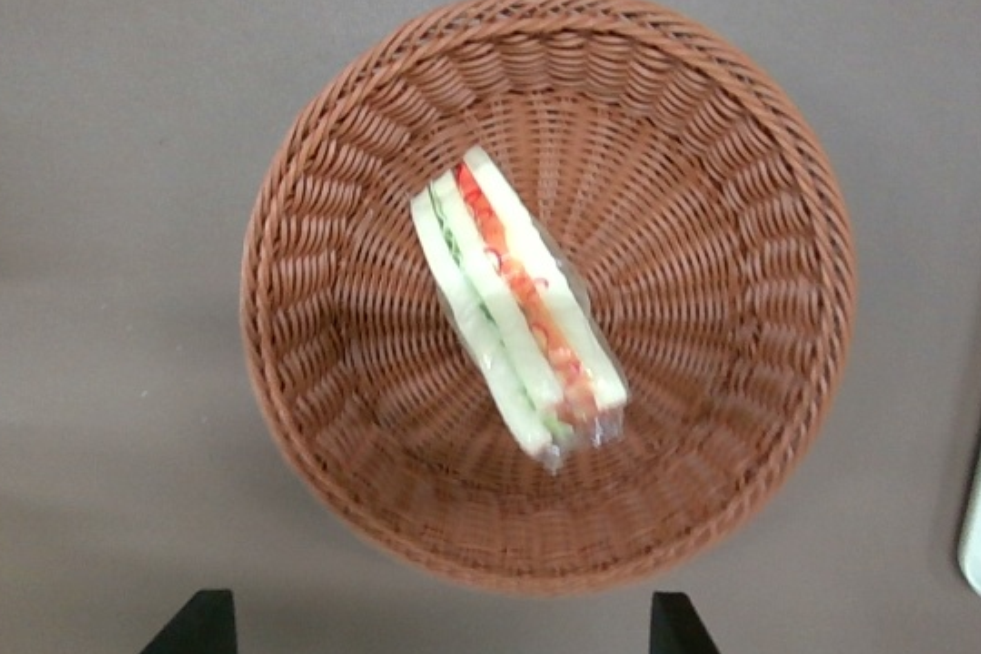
With respect to the gripper, is the sandwich located on the left or on the right?
A. right
B. left
A
how far is the basket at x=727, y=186 away from the gripper tips
A. 0.27 m
B. 0.09 m
C. 0.16 m
A
What is the remaining forward travel for the fingers to reach the sandwich?
A. 0.14 m
B. 0.08 m
C. 0.04 m
A
wrist cam: the sandwich above or below the jaws' center line, how far
A. 0.06 m up
B. 0.06 m down
A
